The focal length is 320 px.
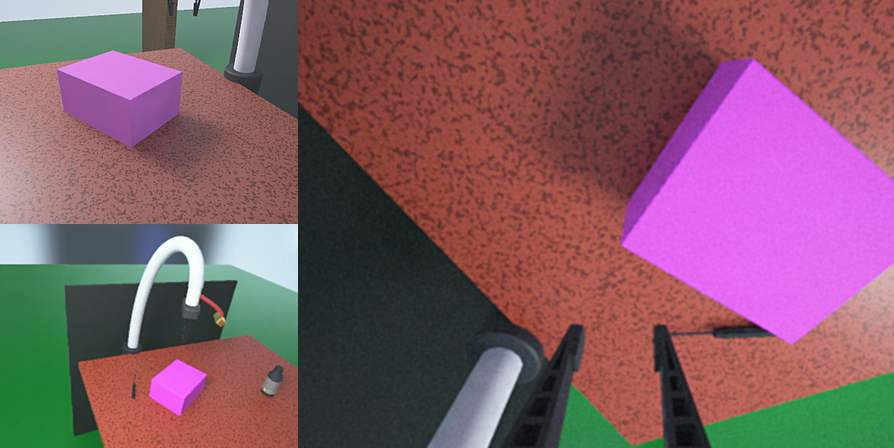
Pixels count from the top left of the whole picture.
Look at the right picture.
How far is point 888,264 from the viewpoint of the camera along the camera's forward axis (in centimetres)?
19.5

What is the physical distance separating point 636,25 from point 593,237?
176mm

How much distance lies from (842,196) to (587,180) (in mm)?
198

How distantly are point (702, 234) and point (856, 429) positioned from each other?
2.080 m

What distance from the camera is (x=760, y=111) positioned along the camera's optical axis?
174 millimetres

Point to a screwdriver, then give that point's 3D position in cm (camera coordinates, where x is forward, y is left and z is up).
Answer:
(733,333), at (32.8, -15.6, -12.2)

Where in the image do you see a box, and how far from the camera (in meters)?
(770,207), 0.194 meters

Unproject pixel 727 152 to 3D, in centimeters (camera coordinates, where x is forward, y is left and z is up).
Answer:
(18.6, -7.9, 4.2)

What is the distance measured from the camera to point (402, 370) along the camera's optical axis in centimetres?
47.5

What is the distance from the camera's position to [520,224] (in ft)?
1.070

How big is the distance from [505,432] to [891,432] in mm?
2058

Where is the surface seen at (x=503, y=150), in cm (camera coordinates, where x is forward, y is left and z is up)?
(29.9, 7.7, 6.1)

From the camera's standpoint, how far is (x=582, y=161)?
29.0cm

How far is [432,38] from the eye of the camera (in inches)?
10.71

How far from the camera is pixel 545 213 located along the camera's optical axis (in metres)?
0.317

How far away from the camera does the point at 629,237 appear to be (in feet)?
0.719
